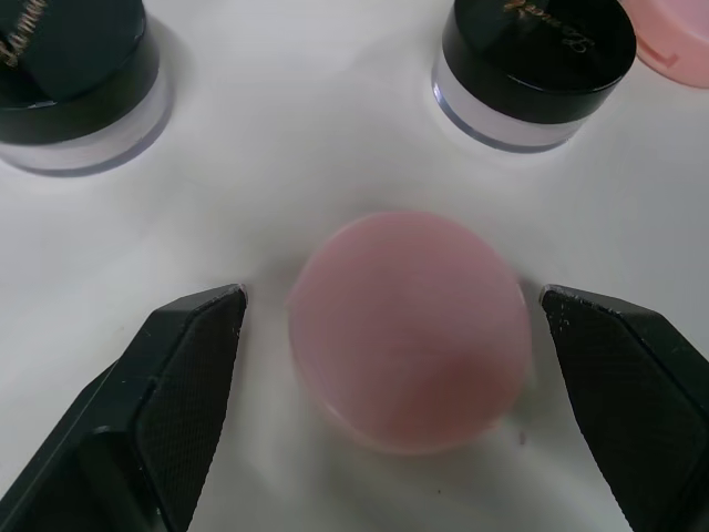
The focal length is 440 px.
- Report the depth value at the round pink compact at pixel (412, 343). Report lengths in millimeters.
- Approximately 83 mm.
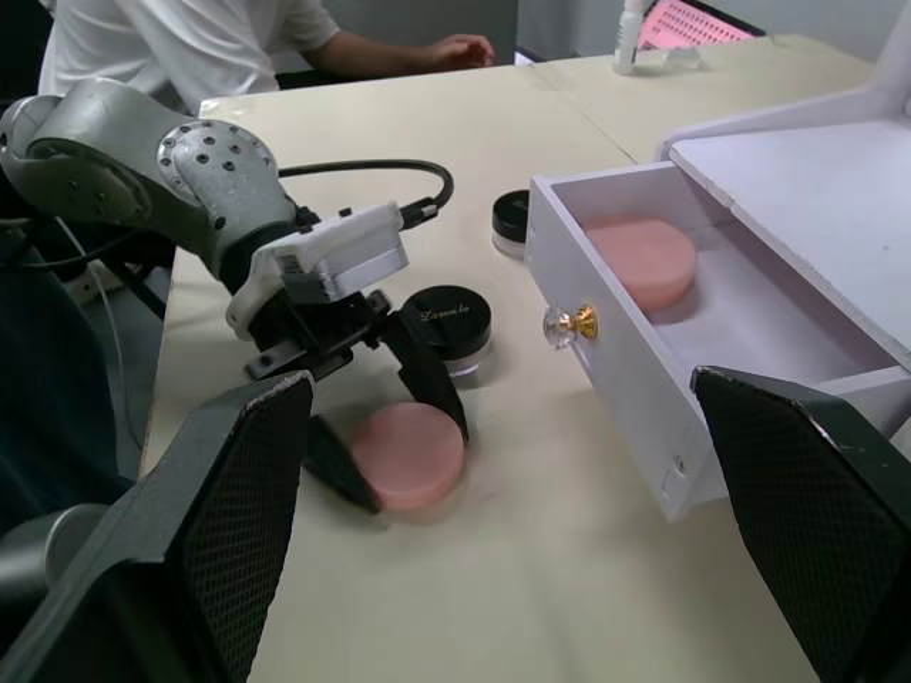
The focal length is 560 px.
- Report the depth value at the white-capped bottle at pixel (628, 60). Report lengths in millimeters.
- Approximately 675 mm.
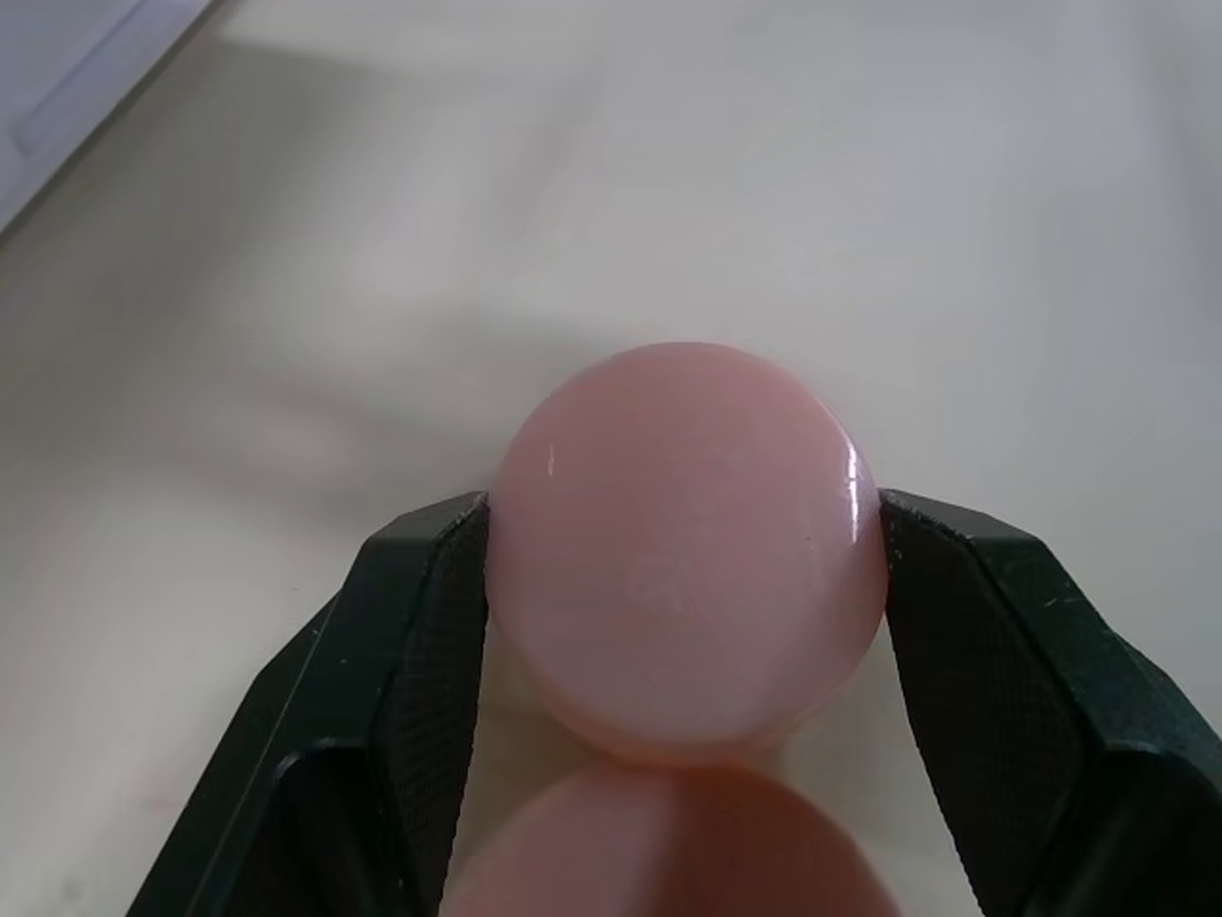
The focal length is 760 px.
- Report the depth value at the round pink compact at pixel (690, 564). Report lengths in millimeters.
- Approximately 89 mm.
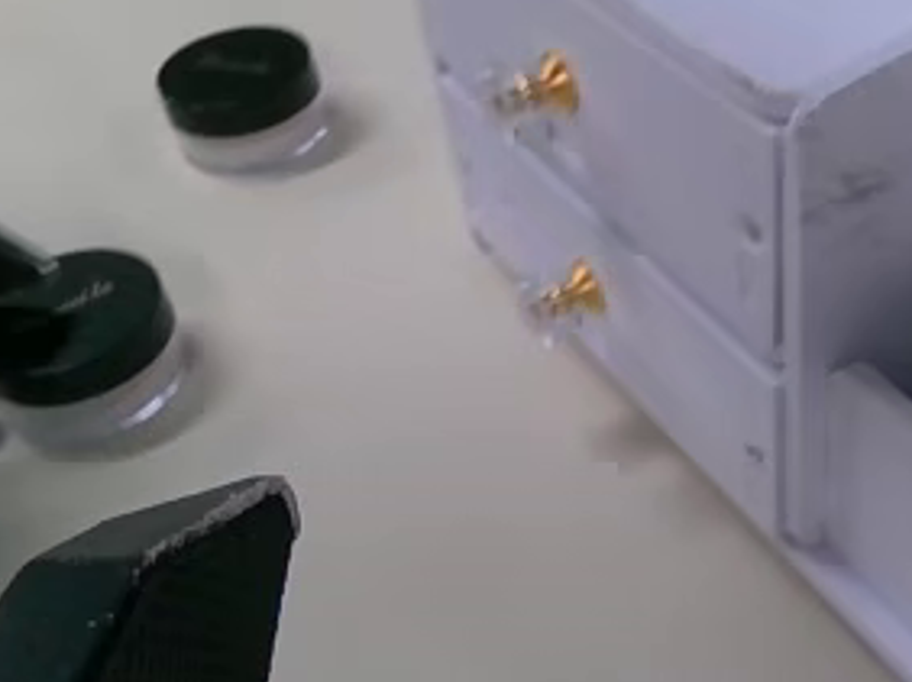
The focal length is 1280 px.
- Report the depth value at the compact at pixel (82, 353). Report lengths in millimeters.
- Approximately 318 mm.
